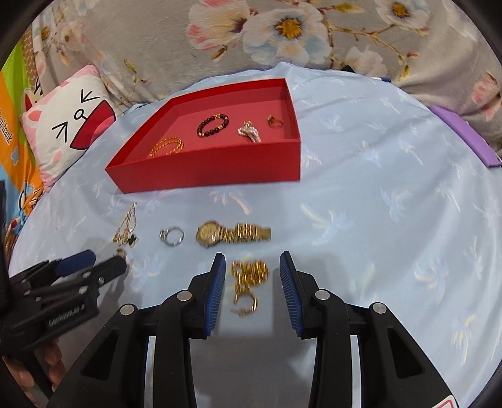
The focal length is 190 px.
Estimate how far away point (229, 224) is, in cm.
17.4
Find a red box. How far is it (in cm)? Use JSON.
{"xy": [223, 158], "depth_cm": 17.7}
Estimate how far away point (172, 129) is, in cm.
33.6
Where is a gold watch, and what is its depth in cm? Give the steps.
Position in the image: (211, 233)
Edge pixels: (196, 235), (263, 227)
Size in pixels = sqrt((263 - 196)**2 + (235 - 227)**2) = 67 px
Real size ~ 5.9 cm
Depth = focal length * real size / size in pixels = 190 * 5.9 / 67 = 16.7 cm
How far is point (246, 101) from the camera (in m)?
0.344
